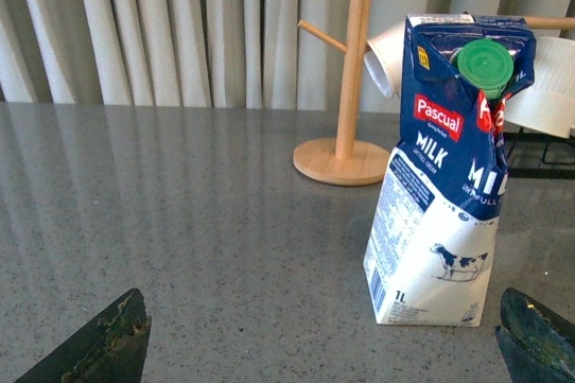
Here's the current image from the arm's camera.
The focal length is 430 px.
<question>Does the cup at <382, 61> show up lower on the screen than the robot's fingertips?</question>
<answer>No.</answer>
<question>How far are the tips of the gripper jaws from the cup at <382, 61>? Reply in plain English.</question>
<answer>Straight-line range from the fingertips to the cup at <382, 61>: 0.403 m.</answer>
